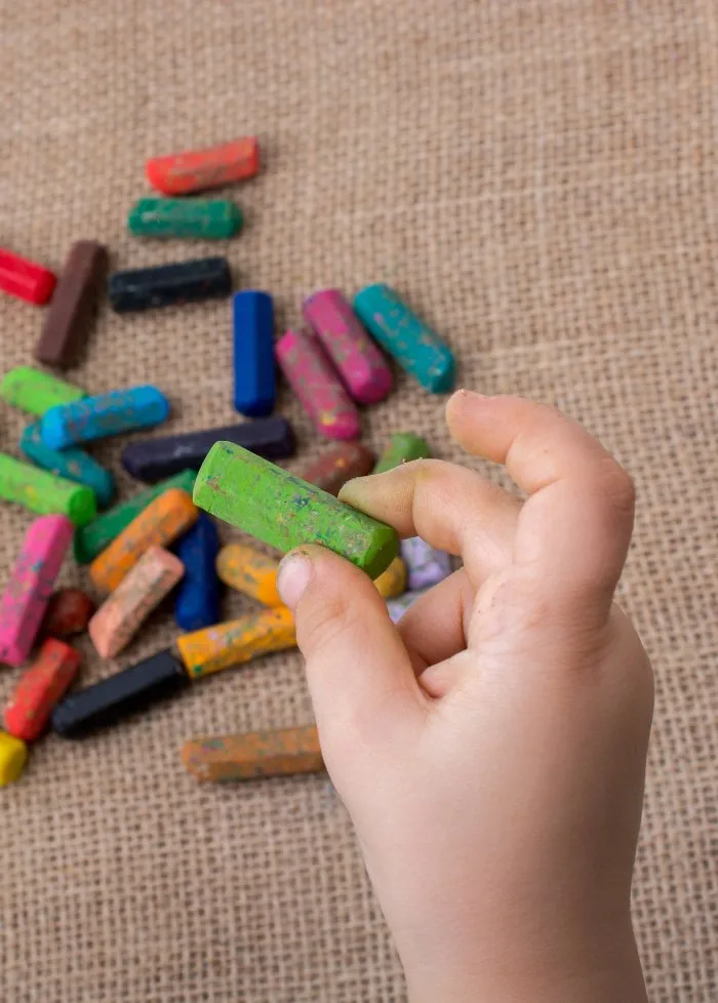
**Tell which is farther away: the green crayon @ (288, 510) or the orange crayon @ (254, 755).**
My answer is the orange crayon.

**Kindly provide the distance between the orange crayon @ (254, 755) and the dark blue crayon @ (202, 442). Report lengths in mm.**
Around 78 millimetres.

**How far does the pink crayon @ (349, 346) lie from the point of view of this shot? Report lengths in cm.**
The camera is 36.6 centimetres from the pink crayon @ (349, 346).

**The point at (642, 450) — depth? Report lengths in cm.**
Roughly 35.4 centimetres.

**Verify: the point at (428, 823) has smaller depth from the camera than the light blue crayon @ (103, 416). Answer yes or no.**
yes

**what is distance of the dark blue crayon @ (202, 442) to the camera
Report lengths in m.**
Approximately 0.365 metres.

